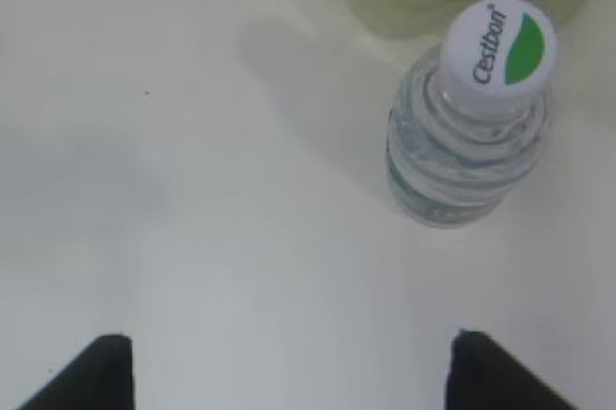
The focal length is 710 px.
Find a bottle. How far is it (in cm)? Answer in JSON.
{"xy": [471, 118], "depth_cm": 21.9}
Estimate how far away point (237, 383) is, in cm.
37.4
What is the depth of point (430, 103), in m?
0.23
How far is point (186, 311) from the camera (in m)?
0.39
